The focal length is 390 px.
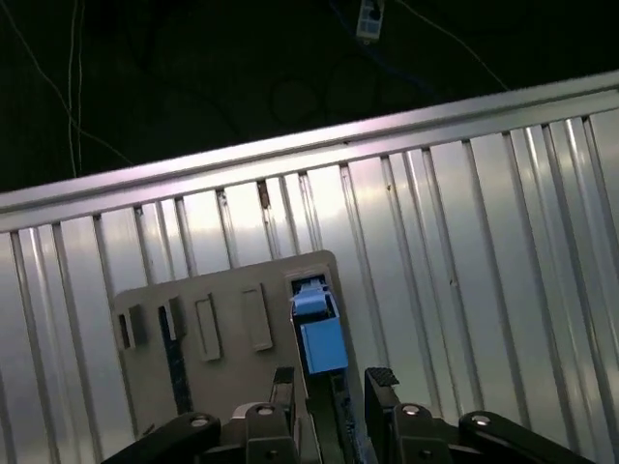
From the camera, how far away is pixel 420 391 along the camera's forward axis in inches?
14.04

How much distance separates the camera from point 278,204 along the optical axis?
1.189ft

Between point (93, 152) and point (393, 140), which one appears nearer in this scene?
point (393, 140)

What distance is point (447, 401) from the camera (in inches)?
14.05

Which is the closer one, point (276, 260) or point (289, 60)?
point (276, 260)

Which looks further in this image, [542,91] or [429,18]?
[429,18]

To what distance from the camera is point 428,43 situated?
3.989ft

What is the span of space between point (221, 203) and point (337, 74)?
98.4 cm

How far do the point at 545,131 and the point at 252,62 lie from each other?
1.035 m

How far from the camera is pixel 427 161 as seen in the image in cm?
36.9

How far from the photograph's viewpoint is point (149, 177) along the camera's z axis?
0.362 metres

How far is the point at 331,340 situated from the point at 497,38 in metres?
1.378

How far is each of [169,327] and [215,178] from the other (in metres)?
0.141

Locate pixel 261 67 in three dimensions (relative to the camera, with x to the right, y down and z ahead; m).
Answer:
(-0.146, -0.540, 1.208)

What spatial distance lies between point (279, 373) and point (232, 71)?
1.231 meters

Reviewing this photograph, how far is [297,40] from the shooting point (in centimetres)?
120.9

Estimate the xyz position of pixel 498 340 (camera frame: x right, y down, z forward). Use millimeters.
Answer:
(180, 97, 359)

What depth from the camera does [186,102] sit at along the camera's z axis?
1.210 metres

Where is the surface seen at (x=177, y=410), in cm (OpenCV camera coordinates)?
(-11.1, 14.8, 32.5)

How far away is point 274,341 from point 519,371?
9.19 inches

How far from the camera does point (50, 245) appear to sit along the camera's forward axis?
0.360m
